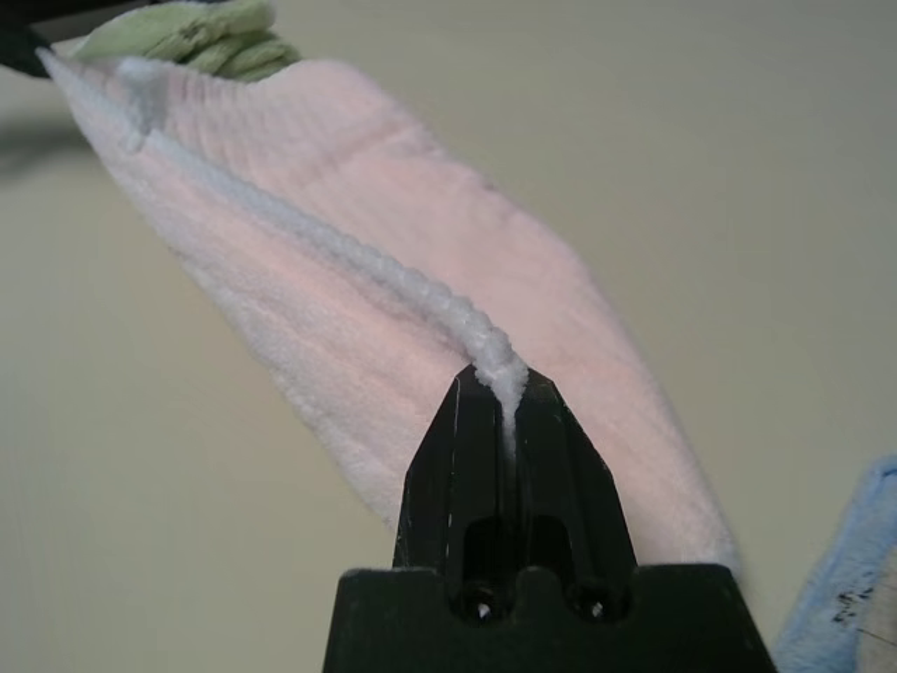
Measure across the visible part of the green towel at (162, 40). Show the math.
True size ~ 16.3 cm
Edges: (86, 40), (282, 40)
Apparent size = 282 - 86 = 196 px
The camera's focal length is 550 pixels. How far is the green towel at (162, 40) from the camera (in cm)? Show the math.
Distance = focal length * true size / apparent size = 550 * 16.3 / 196 = 45.7 cm
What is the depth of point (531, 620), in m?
0.06
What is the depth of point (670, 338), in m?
0.24
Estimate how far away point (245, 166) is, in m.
0.29
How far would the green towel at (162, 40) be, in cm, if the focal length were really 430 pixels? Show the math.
Distance = focal length * true size / apparent size = 430 * 16.3 / 196 = 35.8 cm
